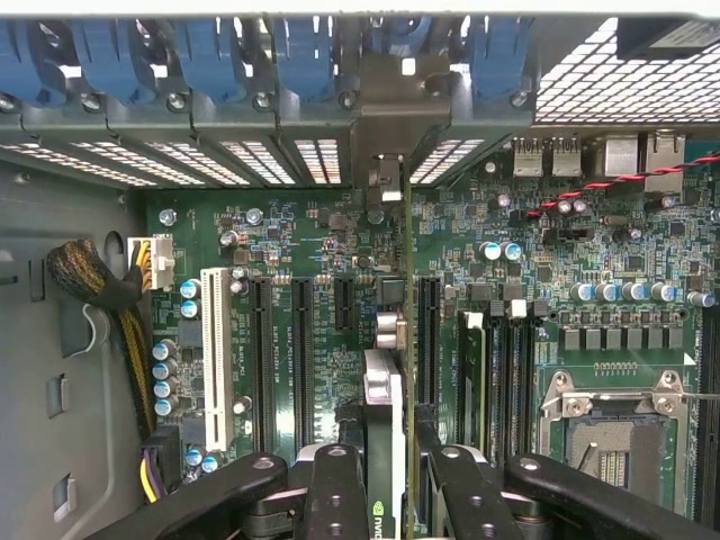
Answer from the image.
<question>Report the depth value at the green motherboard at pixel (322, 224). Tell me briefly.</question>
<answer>Estimated at 216 mm.</answer>
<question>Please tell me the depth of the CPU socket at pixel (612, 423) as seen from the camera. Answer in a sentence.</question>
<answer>I'd say 222 mm.</answer>
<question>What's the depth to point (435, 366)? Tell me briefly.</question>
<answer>Estimated at 218 mm.</answer>
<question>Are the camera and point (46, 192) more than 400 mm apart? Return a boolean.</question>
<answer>False</answer>
